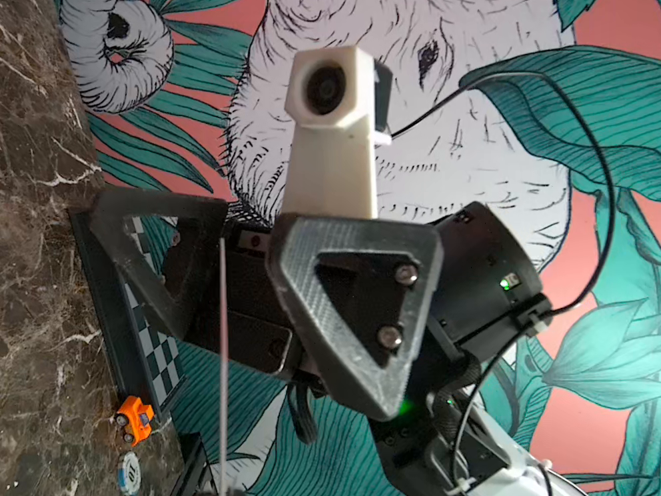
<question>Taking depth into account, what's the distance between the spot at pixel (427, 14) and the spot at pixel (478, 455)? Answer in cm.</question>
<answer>Close to 56.5 cm.</answer>
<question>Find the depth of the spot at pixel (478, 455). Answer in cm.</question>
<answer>Around 30.1 cm.</answer>
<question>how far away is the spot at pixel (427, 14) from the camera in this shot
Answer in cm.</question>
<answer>The spot at pixel (427, 14) sits about 67.9 cm away.</answer>
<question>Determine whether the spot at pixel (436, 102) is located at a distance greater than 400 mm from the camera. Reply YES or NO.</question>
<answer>YES.</answer>
